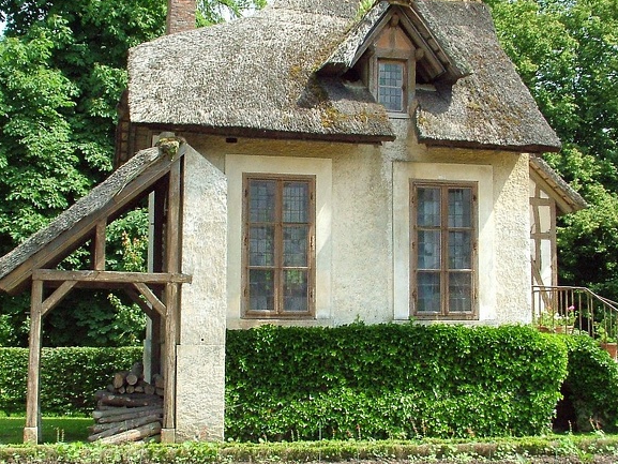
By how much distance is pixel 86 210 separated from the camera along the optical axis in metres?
12.6

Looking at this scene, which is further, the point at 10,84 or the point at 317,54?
the point at 10,84

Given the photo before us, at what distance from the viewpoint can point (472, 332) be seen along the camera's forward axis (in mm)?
14536

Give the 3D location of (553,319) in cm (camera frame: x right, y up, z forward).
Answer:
(467, -168, 1588)

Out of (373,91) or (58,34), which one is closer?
(373,91)

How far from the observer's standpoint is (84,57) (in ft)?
76.3

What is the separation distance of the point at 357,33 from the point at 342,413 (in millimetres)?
6590

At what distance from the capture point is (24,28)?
24.0 m

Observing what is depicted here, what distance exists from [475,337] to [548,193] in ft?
18.2

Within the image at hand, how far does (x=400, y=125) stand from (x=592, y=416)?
256 inches

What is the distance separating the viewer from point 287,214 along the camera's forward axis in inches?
575

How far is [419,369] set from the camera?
46.7ft

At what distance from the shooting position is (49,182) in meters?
21.7

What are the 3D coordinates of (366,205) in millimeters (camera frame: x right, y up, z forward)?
(1028, 472, 14878)

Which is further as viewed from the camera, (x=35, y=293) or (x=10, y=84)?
(x=10, y=84)

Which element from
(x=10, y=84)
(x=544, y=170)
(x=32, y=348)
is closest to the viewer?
(x=32, y=348)

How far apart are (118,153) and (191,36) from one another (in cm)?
474

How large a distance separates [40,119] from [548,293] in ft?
44.6

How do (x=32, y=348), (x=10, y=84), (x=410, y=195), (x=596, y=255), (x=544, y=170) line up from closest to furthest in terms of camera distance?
(x=32, y=348) → (x=410, y=195) → (x=544, y=170) → (x=10, y=84) → (x=596, y=255)

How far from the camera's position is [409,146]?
15.3 metres

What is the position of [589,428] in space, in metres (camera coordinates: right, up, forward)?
(5.23, -3.65, 15.39)

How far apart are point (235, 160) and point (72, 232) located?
10.3 ft

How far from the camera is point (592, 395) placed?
1527 centimetres
